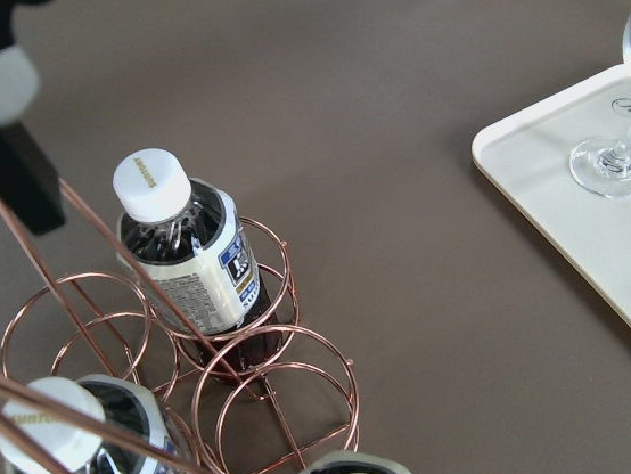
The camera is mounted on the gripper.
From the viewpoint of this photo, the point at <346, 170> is 19.6 inches away.
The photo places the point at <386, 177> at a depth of 19.2 inches.
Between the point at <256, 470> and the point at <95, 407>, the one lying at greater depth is the point at <256, 470>.
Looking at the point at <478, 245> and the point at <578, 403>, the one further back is the point at <478, 245>.
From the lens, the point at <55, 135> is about 21.9 inches away.
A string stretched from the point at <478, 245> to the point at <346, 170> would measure 5.5 inches.
